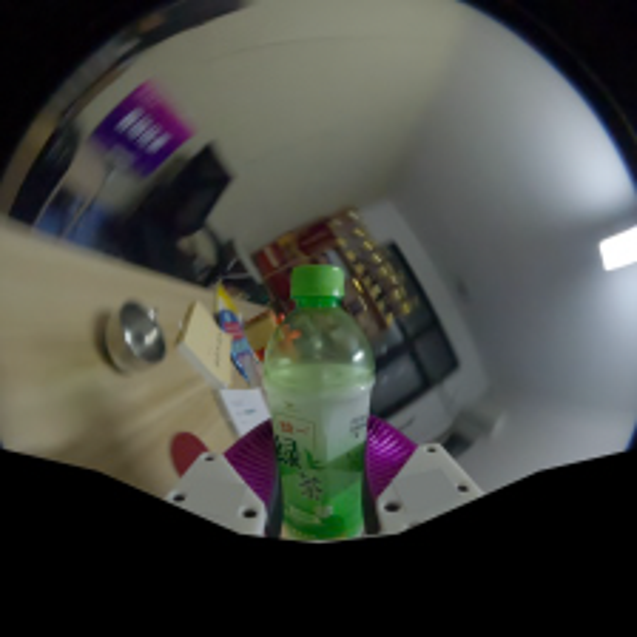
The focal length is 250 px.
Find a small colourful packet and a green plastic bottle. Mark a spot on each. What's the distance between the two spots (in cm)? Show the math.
Small colourful packet: pixel (237, 336), depth ≈ 72.6 cm
Green plastic bottle: pixel (319, 399), depth ≈ 9.5 cm
Offset in the image plane ≈ 25.2 cm
Depth offset = 72.6 - 9.5 = 63.1 cm
Distance = √(offset in the image plane² + depth offset²) = √(25.2² + 63.1²) = 67.9 cm
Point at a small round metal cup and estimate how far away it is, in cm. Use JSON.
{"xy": [135, 334], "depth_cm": 24.1}
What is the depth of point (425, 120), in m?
1.767
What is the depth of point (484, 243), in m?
2.199
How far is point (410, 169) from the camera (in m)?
2.601
